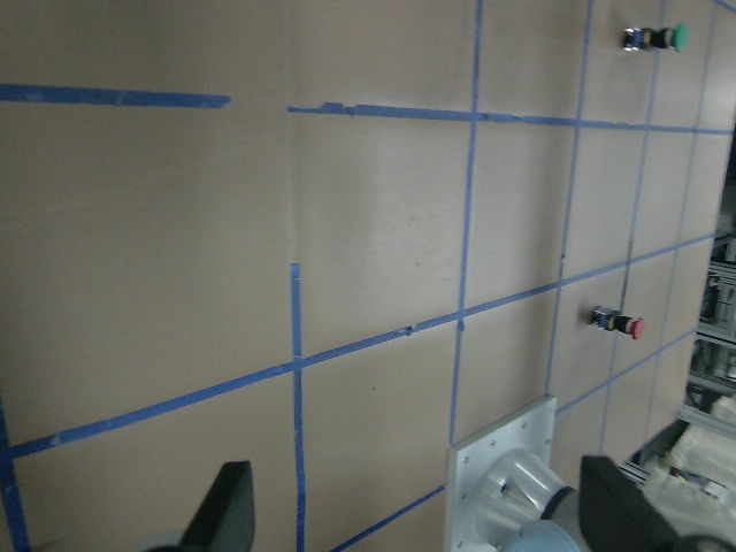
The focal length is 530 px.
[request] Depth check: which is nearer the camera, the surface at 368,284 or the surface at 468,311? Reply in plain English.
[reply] the surface at 368,284
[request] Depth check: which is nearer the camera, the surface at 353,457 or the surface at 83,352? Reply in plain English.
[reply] the surface at 83,352
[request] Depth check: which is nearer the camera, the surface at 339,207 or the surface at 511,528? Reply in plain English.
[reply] the surface at 339,207
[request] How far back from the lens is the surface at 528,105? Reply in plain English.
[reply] Depth: 670mm.
